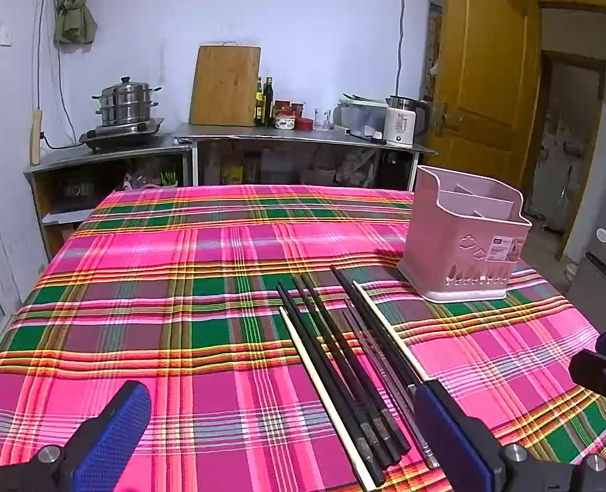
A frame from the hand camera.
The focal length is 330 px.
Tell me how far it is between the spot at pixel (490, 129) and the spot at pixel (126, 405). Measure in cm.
205.2 cm

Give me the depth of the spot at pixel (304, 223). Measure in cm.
52.4 cm

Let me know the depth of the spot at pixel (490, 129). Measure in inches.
63.7 in

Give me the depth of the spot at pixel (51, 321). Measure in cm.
26.0 cm

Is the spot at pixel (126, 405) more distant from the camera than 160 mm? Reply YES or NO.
NO

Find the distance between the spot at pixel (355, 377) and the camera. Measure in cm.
25.4 cm

